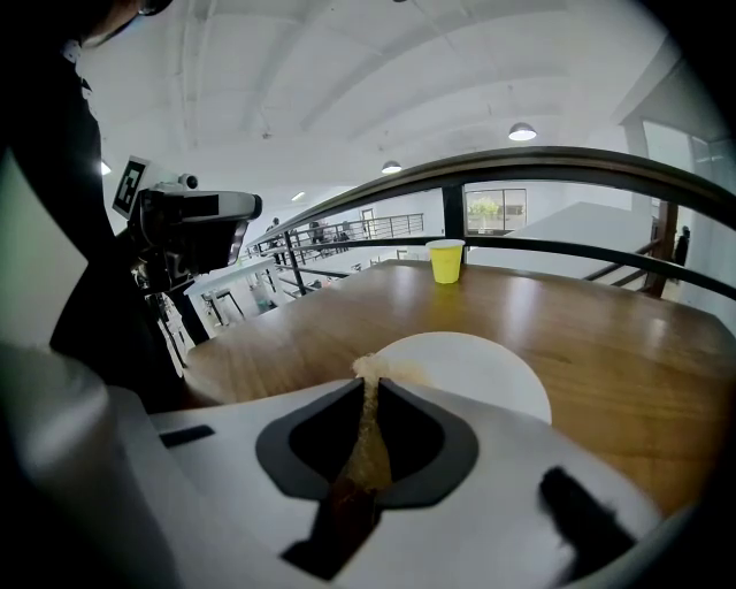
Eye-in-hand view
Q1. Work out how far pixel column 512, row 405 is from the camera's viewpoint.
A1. Depth: 9.6 cm.

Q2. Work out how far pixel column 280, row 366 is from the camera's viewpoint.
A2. Depth: 18.6 cm.

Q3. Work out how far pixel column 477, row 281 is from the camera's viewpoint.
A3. Depth: 31.8 cm.

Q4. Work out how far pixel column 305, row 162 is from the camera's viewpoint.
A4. Depth: 389.2 cm.

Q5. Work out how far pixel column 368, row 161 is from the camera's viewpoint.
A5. Depth: 477.0 cm.

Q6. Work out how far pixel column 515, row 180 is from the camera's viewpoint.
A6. Depth: 30.4 cm.

